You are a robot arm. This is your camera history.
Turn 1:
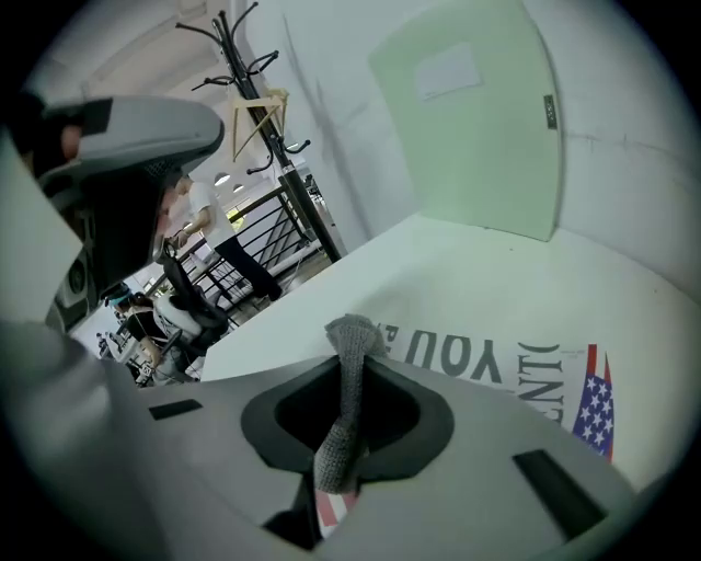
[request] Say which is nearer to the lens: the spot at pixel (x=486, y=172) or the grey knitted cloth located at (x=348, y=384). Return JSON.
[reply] {"value": "grey knitted cloth located at (x=348, y=384)"}
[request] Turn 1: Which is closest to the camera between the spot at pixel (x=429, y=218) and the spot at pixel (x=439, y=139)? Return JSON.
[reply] {"value": "spot at pixel (x=439, y=139)"}
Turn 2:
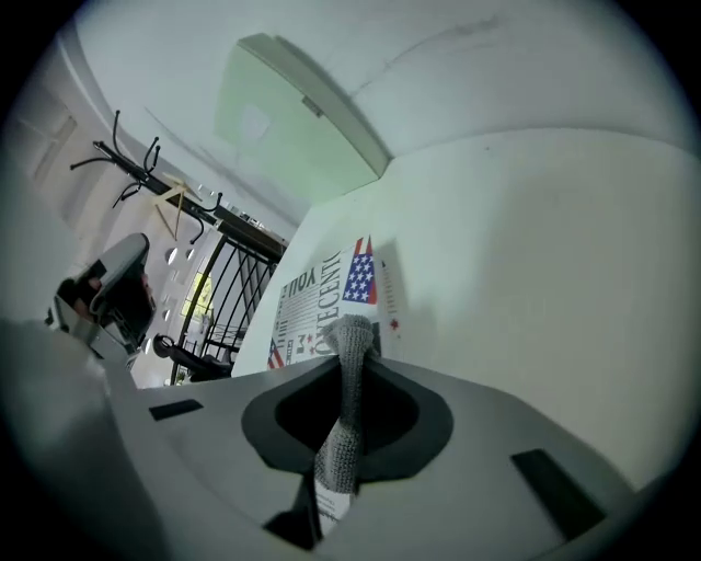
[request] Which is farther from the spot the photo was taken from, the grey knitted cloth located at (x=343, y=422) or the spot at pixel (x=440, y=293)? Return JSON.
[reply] {"value": "spot at pixel (x=440, y=293)"}
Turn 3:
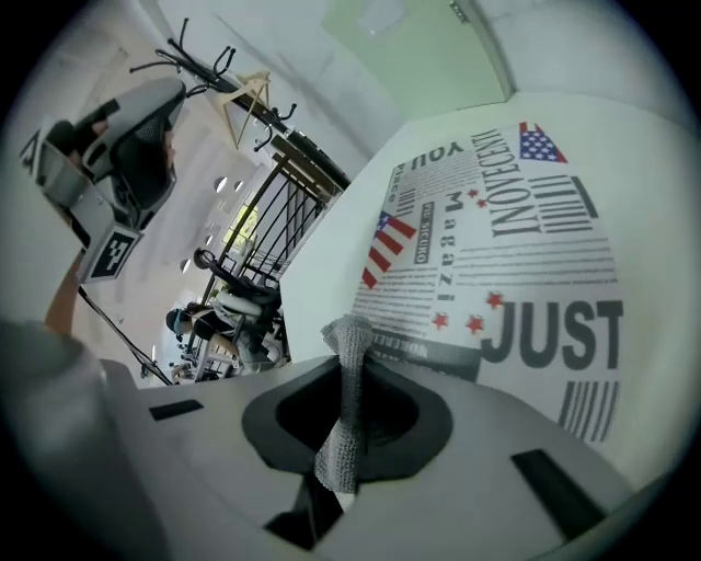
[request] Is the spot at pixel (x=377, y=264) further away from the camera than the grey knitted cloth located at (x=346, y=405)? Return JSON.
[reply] {"value": true}
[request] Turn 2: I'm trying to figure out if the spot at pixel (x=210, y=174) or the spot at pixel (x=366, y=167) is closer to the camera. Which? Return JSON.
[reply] {"value": "spot at pixel (x=366, y=167)"}
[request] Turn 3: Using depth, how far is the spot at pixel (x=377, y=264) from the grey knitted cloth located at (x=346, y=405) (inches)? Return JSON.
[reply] {"value_in": 4.3}
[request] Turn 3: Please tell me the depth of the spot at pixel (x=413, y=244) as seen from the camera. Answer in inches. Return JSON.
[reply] {"value_in": 4.9}
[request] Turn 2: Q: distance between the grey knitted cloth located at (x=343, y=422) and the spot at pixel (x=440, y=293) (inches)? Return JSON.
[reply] {"value_in": 4.6}
